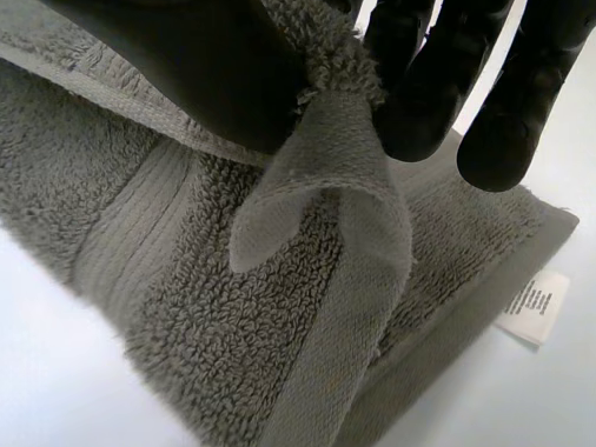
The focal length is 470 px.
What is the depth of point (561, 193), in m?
0.291
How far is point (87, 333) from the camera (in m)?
0.173
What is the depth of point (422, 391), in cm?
18.6
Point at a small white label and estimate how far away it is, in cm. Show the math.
Location: (534, 308)
Edge pixels: (518, 293), (556, 316)
Span in the image = sqrt((556 - 518)^2 + (316 - 293)^2) = 44 px
Actual span: about 2.2 cm
Distance = focal length * actual span / span in the image = 470 * 2.2 / 44 = 23.5 cm
